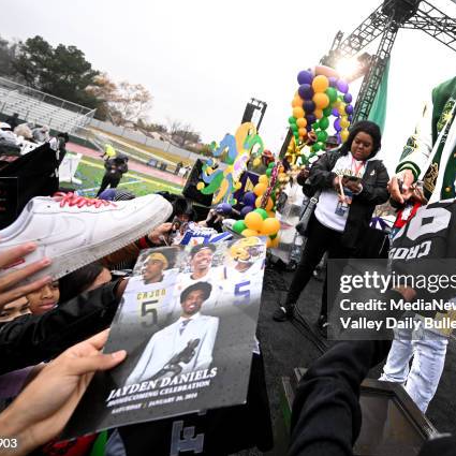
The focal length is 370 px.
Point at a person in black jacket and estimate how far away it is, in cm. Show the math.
Location: (339, 207)
Endpoints: (288, 319), (371, 121)
Size in pixels = sqrt((371 - 288)^2 + (319 - 121)^2) = 215 px
Actual size: about 158.2 cm
Distance from the camera = focal length * actual size / size in pixels = 370 * 158.2 / 215 = 272.3 cm
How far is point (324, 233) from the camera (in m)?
2.782
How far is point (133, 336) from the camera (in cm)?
78.9
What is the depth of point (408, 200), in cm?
164.5
